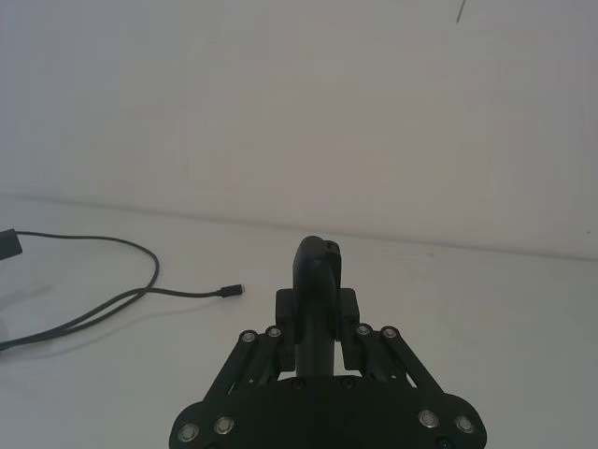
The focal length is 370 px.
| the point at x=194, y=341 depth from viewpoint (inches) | 14.4 |
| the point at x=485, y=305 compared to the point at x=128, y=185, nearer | point at x=485, y=305 |
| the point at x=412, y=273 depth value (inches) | 18.3 |
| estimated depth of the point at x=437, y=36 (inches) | 16.8 |
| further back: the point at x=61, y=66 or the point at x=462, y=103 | point at x=61, y=66 |
